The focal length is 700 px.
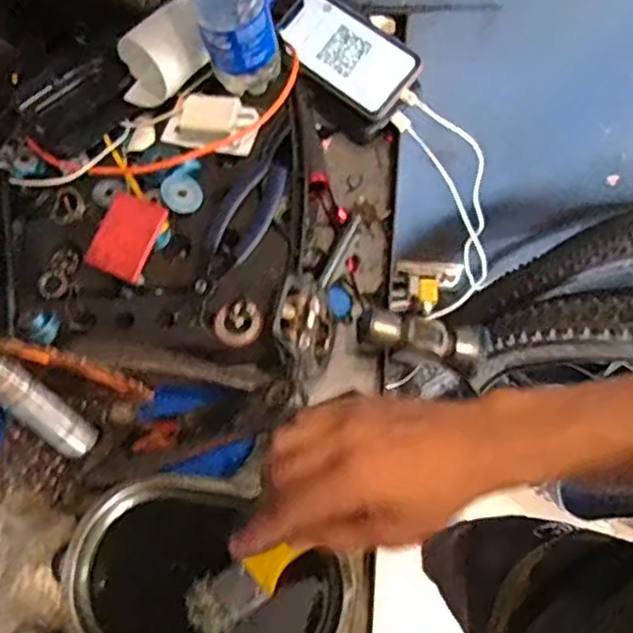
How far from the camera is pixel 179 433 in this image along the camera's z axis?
54.2 centimetres

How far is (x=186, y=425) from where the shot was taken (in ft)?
1.778

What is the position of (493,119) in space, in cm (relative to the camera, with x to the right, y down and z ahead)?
(22.7, -25.2, 92.6)

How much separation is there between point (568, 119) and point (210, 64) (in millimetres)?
486

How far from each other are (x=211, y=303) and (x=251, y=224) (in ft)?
0.274

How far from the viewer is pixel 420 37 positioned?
81.3 centimetres

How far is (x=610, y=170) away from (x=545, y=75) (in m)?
0.221

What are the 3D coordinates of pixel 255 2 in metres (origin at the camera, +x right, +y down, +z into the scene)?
(-0.052, -0.264, 0.603)

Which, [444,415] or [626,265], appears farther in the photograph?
[626,265]

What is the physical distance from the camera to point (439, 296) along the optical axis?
1.278 meters

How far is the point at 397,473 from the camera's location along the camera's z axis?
381mm

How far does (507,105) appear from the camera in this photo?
89.6 cm

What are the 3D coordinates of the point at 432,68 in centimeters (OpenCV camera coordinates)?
(13.8, -29.4, 85.9)

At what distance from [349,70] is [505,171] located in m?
0.387

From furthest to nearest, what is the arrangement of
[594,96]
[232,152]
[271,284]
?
[594,96], [232,152], [271,284]

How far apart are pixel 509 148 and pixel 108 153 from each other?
1.837ft

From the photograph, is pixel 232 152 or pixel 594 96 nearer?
pixel 232 152

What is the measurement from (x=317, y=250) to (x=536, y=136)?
439 mm

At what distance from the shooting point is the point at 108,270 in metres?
0.606

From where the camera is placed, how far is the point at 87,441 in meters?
0.552

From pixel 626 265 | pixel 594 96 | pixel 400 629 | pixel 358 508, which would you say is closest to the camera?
pixel 358 508

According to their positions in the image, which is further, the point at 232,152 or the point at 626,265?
the point at 626,265

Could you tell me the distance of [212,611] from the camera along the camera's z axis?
518 mm
